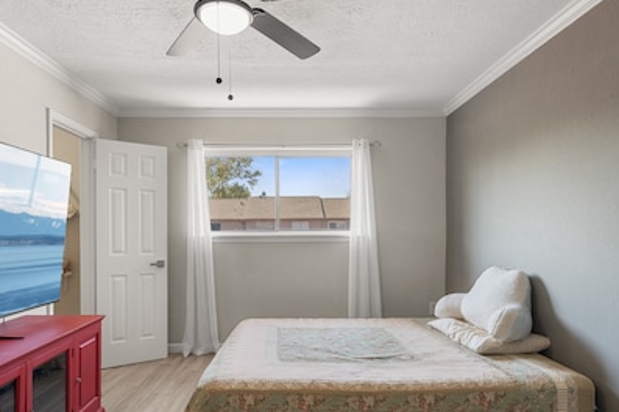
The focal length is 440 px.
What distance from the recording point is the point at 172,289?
4.41m

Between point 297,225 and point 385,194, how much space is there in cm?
97

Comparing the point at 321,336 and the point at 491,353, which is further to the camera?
the point at 321,336

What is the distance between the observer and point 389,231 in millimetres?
4493

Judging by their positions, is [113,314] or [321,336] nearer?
[321,336]

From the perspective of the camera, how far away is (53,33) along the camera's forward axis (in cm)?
280

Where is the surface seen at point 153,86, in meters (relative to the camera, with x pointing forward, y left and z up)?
(3.78, 1.32, 1.00)

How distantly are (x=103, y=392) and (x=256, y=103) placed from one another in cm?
283

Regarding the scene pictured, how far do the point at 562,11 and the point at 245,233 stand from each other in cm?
316

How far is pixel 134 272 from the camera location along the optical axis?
13.3 ft

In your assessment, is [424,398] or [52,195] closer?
[424,398]

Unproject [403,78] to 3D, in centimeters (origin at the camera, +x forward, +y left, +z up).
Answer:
(365, -76, 102)

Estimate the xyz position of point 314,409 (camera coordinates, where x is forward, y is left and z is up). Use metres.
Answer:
(2.05, -0.02, -0.98)

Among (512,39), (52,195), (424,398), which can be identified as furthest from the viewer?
(512,39)

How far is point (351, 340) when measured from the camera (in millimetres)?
2907

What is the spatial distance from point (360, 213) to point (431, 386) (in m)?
2.45

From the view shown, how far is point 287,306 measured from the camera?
14.6ft

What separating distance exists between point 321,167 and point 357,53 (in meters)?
1.68

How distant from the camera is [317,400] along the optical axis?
2.06 meters

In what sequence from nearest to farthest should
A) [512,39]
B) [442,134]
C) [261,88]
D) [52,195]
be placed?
[52,195] < [512,39] < [261,88] < [442,134]

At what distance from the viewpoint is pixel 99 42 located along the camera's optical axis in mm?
2933

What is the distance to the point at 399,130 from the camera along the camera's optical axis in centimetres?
456

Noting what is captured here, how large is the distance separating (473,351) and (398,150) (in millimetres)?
2426
